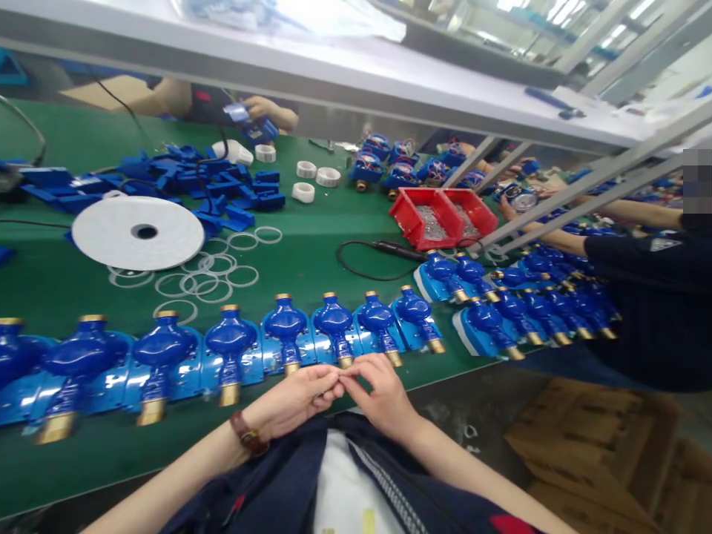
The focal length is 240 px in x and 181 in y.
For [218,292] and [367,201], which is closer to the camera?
[218,292]

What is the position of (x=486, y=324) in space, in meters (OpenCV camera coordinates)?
(0.309, 0.184, 0.559)

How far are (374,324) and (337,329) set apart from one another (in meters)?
0.079

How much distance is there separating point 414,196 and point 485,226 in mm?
286

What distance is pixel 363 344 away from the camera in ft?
1.532

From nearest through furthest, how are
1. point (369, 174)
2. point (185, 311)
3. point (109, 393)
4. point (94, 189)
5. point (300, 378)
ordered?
point (300, 378) < point (109, 393) < point (185, 311) < point (94, 189) < point (369, 174)

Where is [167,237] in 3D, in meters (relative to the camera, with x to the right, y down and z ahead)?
(-0.389, -0.081, 0.489)

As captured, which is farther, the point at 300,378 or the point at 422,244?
the point at 422,244

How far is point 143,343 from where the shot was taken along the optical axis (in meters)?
0.340

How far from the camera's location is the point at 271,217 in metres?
0.676

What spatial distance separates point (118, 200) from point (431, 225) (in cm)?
78.5

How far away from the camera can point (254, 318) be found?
1.669 ft

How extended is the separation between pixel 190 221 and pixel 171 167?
0.827 feet

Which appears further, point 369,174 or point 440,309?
point 369,174

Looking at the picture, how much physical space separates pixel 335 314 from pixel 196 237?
1.217 feet

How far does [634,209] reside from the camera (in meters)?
0.807

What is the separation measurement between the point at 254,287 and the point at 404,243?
469 mm

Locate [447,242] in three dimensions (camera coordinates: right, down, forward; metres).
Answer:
(0.293, -0.105, 0.758)

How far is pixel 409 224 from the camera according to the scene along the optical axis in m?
0.742

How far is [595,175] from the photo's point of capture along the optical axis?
516 millimetres

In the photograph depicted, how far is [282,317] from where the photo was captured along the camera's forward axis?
1.371ft

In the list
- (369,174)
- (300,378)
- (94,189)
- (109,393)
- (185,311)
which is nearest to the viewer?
(300,378)

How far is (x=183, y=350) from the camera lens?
1.191 feet
